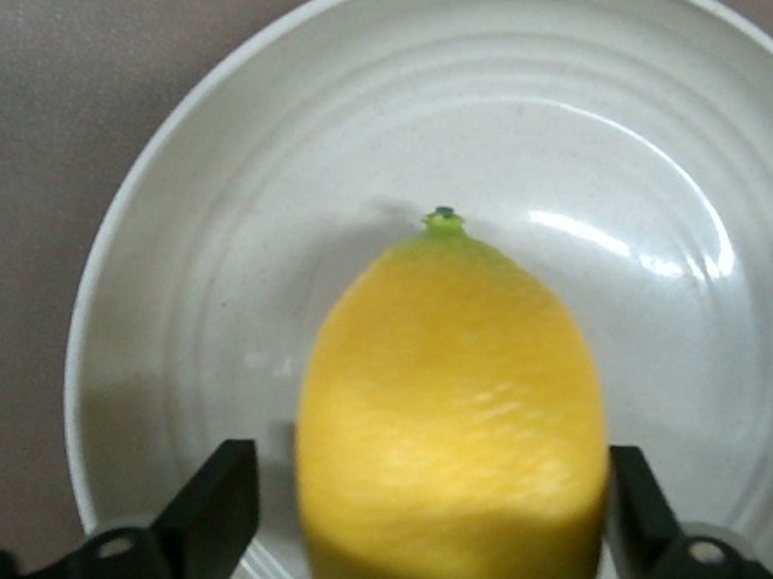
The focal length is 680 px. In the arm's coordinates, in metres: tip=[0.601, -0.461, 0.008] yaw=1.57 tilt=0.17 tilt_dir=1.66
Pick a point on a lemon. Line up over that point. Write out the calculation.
Lemon: at (452, 447)
Going straight down, the gripper lands at: (432, 484)
Error right in the picture: about -0.002 m
Error up in the picture: about 0.029 m
Picture right, in the arm's axes = (cos(yaw), sin(yaw)) = (cos(1.57), sin(1.57)) = (0.001, 1.000)
Picture up, in the arm's axes = (-sin(yaw), cos(yaw)) = (-1.000, 0.001)
Move = error right * picture right + error up * picture up = -0.002 * (0.001, 1.000) + 0.029 * (-1.000, 0.001) = (-0.029, -0.002) m
New position = tip + move = (0.601, -0.461) + (-0.029, -0.002) = (0.572, -0.463) m
Length of the move = sqrt((-0.029)^2 + (-0.002)^2) = 0.029 m
Lined up already (within 0.02 m)? 0.029 >= 0.02, so no
